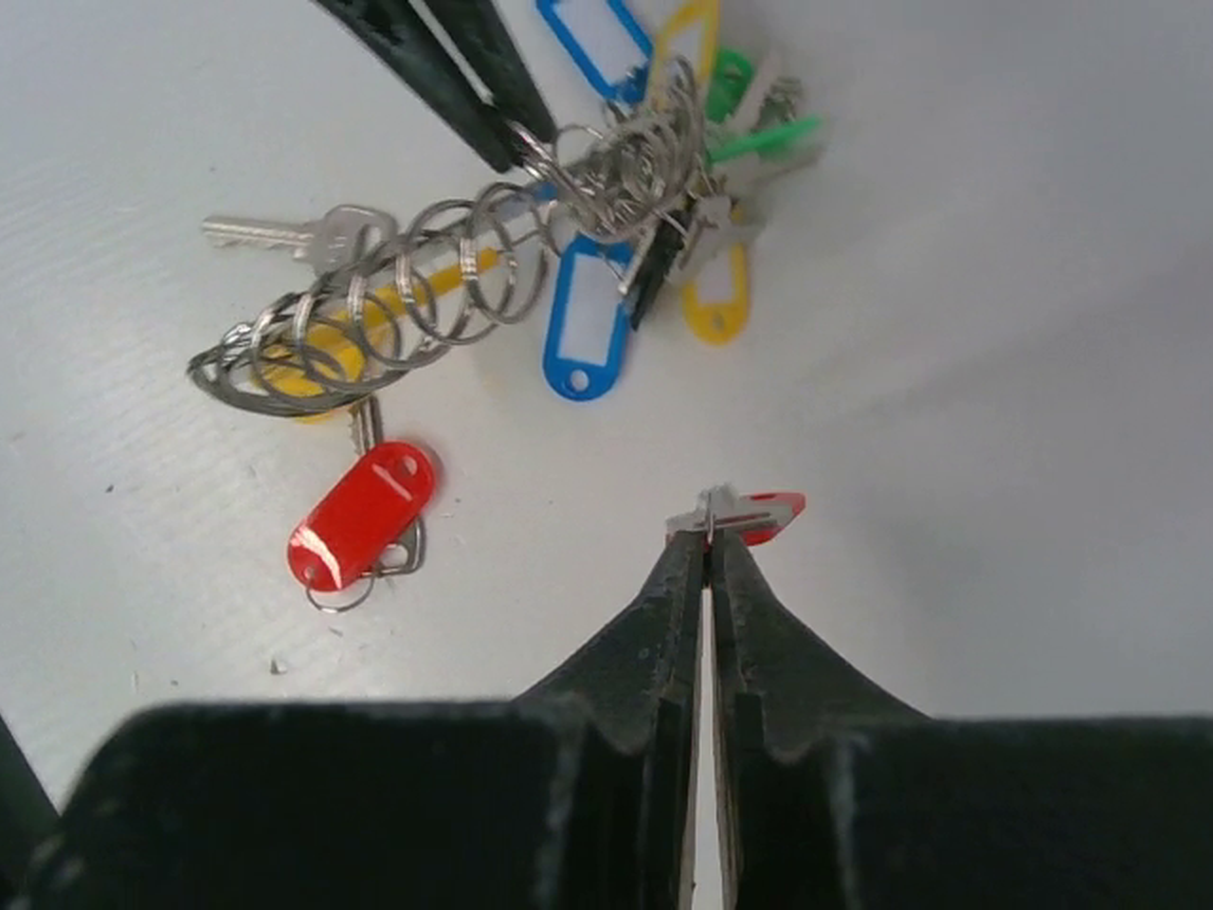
Cutting away the image from the top down, is the yellow tag @ column 717, row 292 gone before the red-tagged key @ column 370, row 507?
Options: no | yes
Answer: yes
If the image were flipped only top to bottom, which side of the yellow tag @ column 717, row 292 would the red-tagged key @ column 370, row 507 be on, left or right?
Options: left | right
Answer: left
In a mirrored copy of the camera image, which side of the red-tagged key @ column 370, row 507 would the yellow tag @ column 717, row 292 appear on: left or right?
Options: left | right
Answer: left
